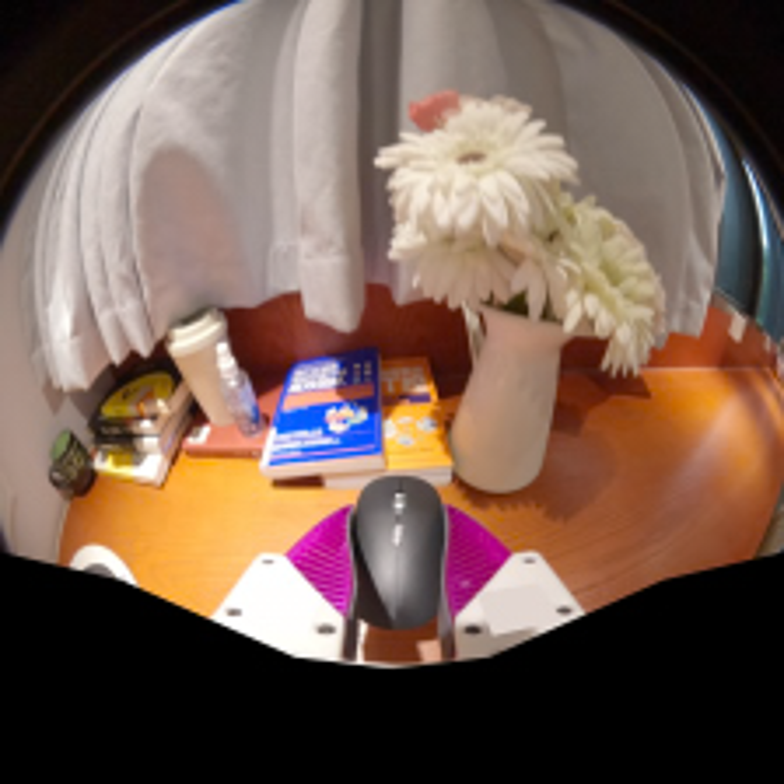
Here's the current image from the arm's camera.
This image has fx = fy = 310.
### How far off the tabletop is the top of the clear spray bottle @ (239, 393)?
about 6.0 inches

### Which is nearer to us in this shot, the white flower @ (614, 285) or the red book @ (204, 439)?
the white flower

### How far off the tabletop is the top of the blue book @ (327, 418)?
about 2.5 inches

